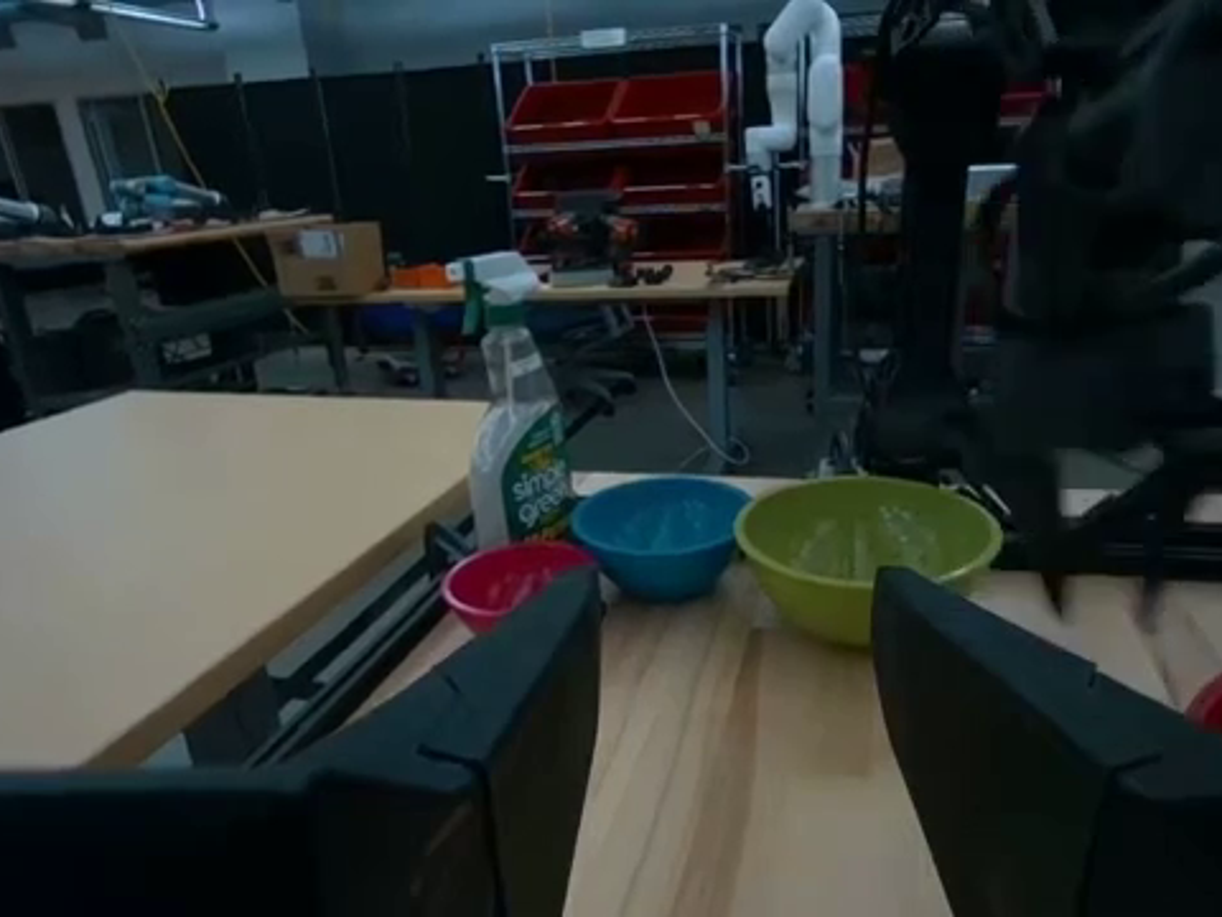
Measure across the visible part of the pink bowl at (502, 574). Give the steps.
True size ≈ 9.5 cm
Edges: (455, 609), (555, 543)
Size in pixels = √((555 - 455)² + (609 - 543)²) = 120 px
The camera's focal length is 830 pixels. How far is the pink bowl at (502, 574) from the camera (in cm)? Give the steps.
Distance from the camera = focal length × true size / size in pixels = 830 × 9.5 / 120 = 65.7 cm
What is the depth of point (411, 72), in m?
4.43
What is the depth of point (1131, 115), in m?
0.25
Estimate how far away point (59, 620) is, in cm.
62.6
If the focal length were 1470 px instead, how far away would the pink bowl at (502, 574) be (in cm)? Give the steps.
Distance from the camera = focal length × true size / size in pixels = 1470 × 9.5 / 120 = 116.4 cm
